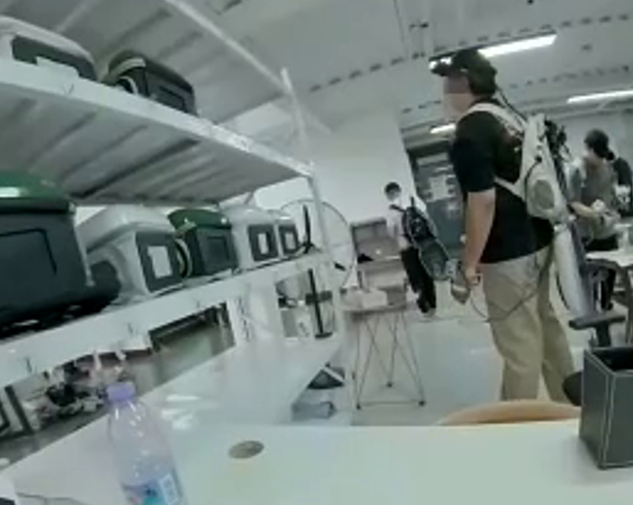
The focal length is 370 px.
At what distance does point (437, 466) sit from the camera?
44.9 cm

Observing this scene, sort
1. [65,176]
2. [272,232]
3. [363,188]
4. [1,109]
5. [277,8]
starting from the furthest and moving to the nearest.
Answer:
1. [363,188]
2. [277,8]
3. [272,232]
4. [65,176]
5. [1,109]

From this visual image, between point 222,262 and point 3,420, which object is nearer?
point 222,262

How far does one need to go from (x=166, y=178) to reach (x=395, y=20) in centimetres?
288.2

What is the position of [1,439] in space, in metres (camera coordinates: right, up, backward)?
(-1.848, -1.089, -1.507)

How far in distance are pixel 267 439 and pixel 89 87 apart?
2.301ft

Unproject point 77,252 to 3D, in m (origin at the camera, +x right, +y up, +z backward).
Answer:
(-0.396, 0.013, -0.544)

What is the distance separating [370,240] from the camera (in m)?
4.952

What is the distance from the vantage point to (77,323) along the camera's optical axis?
44.8cm

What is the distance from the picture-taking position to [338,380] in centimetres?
214.6

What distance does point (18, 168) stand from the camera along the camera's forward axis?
73.7 cm

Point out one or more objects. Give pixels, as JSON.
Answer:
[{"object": "standing person", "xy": [508, 220]}]

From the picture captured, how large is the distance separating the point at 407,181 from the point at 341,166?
87.6 centimetres

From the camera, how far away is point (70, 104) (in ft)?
1.767

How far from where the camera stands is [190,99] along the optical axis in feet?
3.453

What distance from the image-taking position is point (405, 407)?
2174 millimetres

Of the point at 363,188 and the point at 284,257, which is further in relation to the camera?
the point at 363,188

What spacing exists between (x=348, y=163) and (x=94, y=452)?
4.725 metres
